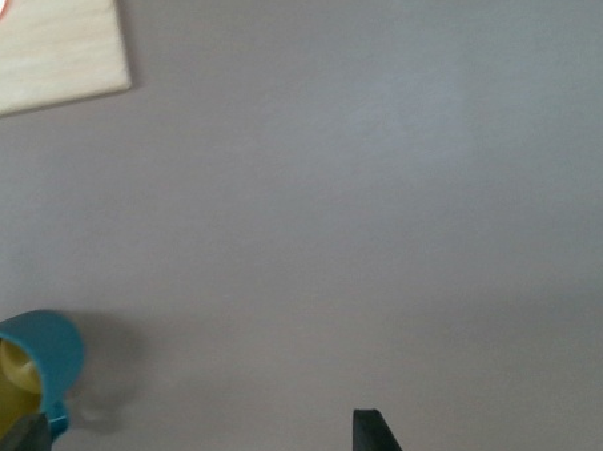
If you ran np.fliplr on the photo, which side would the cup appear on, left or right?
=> Right.
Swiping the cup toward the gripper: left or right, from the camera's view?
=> Right.
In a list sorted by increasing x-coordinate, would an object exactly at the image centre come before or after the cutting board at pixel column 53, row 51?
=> After.
